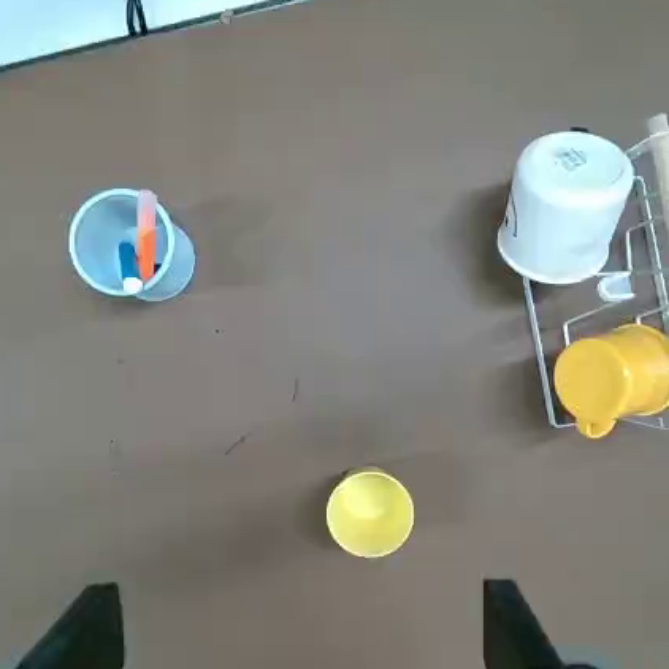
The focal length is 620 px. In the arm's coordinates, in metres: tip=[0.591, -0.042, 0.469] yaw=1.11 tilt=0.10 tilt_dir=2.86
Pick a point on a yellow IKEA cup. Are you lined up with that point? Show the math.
Yellow IKEA cup: at (368, 512)
Going straight down, the gripper lands at: (343, 416)
Offset right in the picture: about 0.024 m
Offset up in the picture: about -0.089 m
Picture right, in the arm's axes = (cos(yaw), sin(yaw)) = (cos(1.11), sin(1.11)) = (0.445, 0.896)
Picture up, in the arm's axes = (-sin(yaw), cos(yaw)) = (-0.896, 0.445)
Move = offset right * picture right + offset up * picture up = 0.024 * (0.445, 0.896) + (-0.089) * (-0.896, 0.445) = (0.090, -0.018) m
Target = tip + move = (0.591, -0.042) + (0.090, -0.018) = (0.681, -0.060) m
Distance to move = sqrt(0.090^2 + (-0.018)^2) = 0.092 m
Lined up (within 0.02 m)? 0.092 >= 0.02, so no
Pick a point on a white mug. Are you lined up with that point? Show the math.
White mug: at (573, 179)
Going straight down, the gripper lands at: (343, 416)
Offset right in the picture: about 0.174 m
Offset up in the picture: about 0.188 m
Picture right, in the arm's axes = (cos(yaw), sin(yaw)) = (cos(1.11), sin(1.11)) = (0.445, 0.896)
Picture up, in the arm's axes = (-sin(yaw), cos(yaw)) = (-0.896, 0.445)
Move = offset right * picture right + offset up * picture up = 0.174 * (0.445, 0.896) + 0.188 * (-0.896, 0.445) = (-0.091, 0.240) m
Target = tip + move = (0.591, -0.042) + (-0.091, 0.240) = (0.500, 0.198) m
Distance to move = sqrt((-0.091)^2 + 0.240^2) = 0.257 m
Lined up (within 0.02 m)? 0.257 >= 0.02, so no
